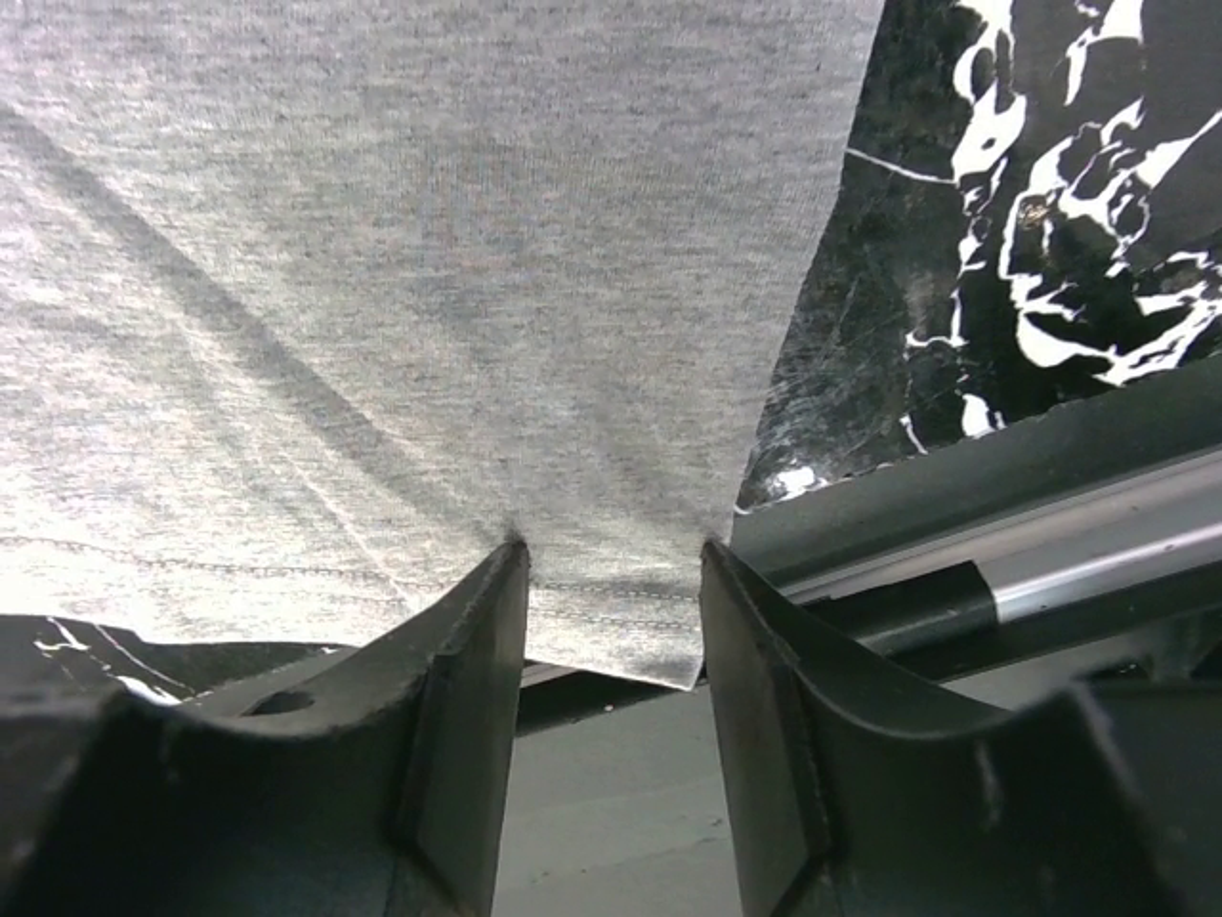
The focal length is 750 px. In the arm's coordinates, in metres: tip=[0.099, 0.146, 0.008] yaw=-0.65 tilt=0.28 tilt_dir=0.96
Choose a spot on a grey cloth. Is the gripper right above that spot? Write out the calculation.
Grey cloth: at (379, 287)
Going straight down, the gripper lands at: (609, 563)
Gap right in the image ≈ -0.036 m
Gap up in the image ≈ 0.058 m
Image right, in the arm's axes = (cos(yaw), sin(yaw)) = (cos(-0.65), sin(-0.65)) = (0.796, -0.605)
Image up, in the arm's axes = (-sin(yaw), cos(yaw)) = (0.605, 0.796)
Move = gap right × image right + gap up × image up = -0.036 × (0.796, -0.605) + 0.058 × (0.605, 0.796) = (0.006, 0.068) m
Goal = tip + move = (0.099, 0.146) + (0.006, 0.068) = (0.105, 0.214) m
Distance to move = √(0.006² + 0.068²) = 0.068 m
Lined up (within 0.02 m)? 0.068 ≥ 0.02, so no
